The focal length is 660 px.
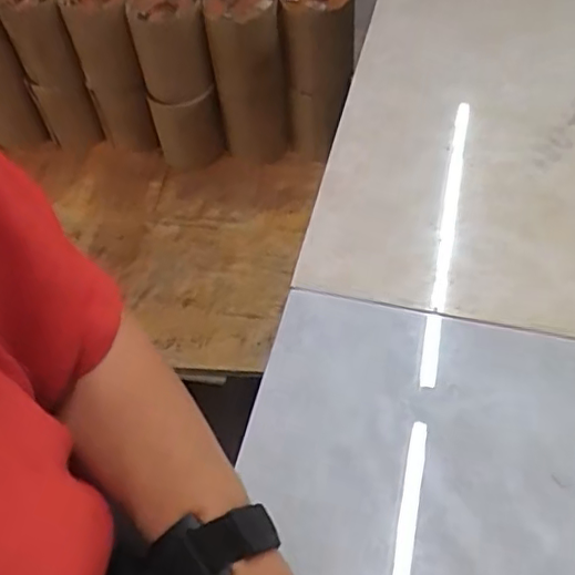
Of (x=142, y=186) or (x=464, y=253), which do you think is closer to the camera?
(x=464, y=253)

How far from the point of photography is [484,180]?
0.510m

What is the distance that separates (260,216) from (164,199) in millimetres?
134

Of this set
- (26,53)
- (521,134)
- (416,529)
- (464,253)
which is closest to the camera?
(416,529)

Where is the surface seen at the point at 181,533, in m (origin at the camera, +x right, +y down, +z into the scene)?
(-0.048, 0.111, 0.298)

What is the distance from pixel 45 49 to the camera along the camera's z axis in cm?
82.6

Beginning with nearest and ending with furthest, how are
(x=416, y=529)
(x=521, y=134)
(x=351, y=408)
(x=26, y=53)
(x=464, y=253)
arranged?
(x=416, y=529)
(x=351, y=408)
(x=464, y=253)
(x=521, y=134)
(x=26, y=53)

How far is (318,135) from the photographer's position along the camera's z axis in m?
0.841

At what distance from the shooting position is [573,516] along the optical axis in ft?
1.184

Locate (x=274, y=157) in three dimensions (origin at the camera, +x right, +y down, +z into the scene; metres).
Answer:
(-0.018, -0.177, 0.906)

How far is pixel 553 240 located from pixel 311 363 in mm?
198

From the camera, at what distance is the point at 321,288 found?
1.501ft

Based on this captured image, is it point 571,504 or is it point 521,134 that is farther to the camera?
point 521,134

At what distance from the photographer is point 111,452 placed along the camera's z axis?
0.312m

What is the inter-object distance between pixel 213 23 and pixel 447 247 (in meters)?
0.433

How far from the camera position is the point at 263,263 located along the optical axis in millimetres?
804

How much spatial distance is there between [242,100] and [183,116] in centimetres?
7.7

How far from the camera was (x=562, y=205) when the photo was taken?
1.595 feet

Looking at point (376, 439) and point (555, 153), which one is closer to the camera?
point (376, 439)

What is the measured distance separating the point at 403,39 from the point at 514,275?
27.3 cm

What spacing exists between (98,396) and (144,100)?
24.28 inches

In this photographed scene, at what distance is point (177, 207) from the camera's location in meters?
0.858

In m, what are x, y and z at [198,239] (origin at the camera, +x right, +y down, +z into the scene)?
(-0.112, -0.060, 0.832)
